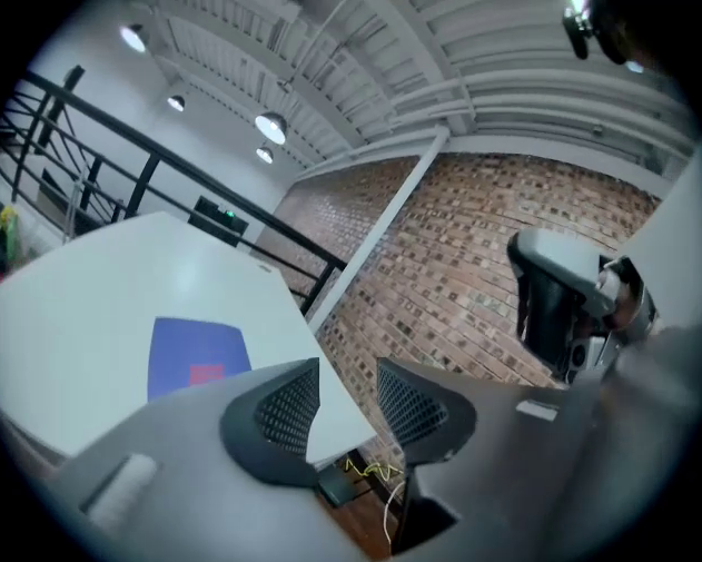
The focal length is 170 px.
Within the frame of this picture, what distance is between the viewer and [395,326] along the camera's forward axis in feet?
3.312

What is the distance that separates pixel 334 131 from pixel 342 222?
6.038ft

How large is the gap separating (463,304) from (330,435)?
86.7cm

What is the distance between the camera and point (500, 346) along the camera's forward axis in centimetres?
60.3

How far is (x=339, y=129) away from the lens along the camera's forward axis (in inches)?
87.70

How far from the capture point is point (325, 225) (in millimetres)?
2196

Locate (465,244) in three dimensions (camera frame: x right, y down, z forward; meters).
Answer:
(0.691, -0.220, 0.892)

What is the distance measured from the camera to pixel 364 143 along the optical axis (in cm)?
251.5

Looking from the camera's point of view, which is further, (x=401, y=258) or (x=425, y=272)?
(x=401, y=258)

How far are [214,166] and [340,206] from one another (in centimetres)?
499.1

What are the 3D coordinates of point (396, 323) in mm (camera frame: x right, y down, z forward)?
(283, 263, 1012)

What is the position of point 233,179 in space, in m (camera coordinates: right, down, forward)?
(-3.693, -3.176, 4.157)

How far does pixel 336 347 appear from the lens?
125.2 cm

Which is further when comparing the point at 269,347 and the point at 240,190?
the point at 240,190

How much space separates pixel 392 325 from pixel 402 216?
0.889 meters

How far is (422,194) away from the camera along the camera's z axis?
1.261m

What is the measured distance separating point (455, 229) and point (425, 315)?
0.588 m

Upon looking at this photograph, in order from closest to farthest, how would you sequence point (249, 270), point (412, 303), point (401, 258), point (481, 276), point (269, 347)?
1. point (269, 347)
2. point (249, 270)
3. point (481, 276)
4. point (412, 303)
5. point (401, 258)

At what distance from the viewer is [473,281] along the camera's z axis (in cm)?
79.6

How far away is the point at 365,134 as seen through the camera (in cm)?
235.9

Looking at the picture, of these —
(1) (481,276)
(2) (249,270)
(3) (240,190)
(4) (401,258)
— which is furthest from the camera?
(3) (240,190)

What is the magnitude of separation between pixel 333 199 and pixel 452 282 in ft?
7.023

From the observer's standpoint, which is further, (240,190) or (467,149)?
(240,190)
